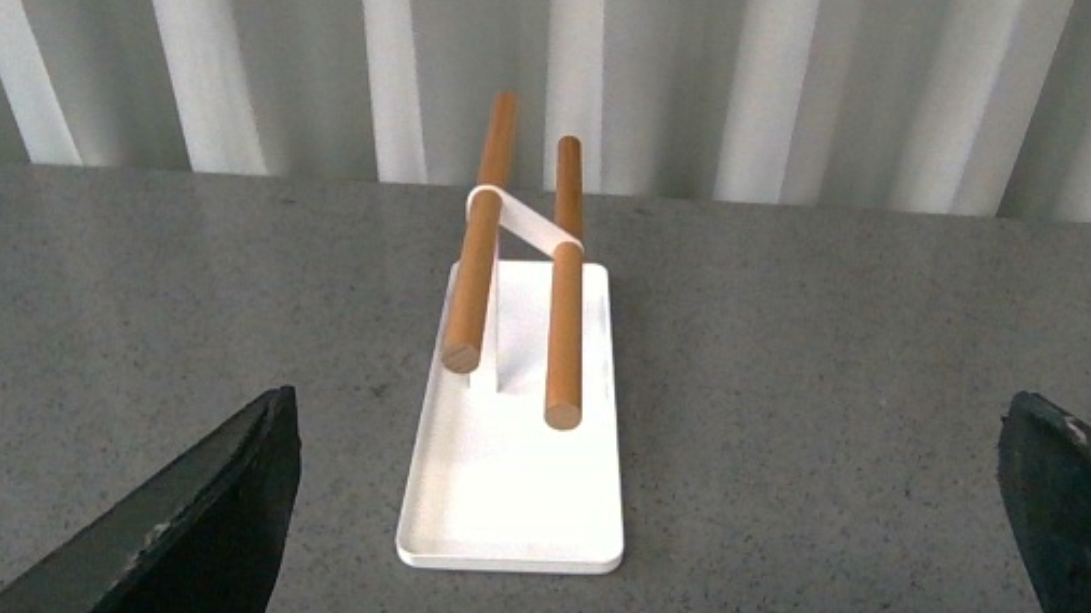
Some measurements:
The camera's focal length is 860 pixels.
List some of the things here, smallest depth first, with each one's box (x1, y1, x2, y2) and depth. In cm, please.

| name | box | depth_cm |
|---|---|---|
| brown wooden rod | [442, 93, 517, 373] | 32.4 |
| brown wooden rod | [546, 136, 584, 430] | 34.1 |
| white tray | [397, 261, 623, 574] | 43.8 |

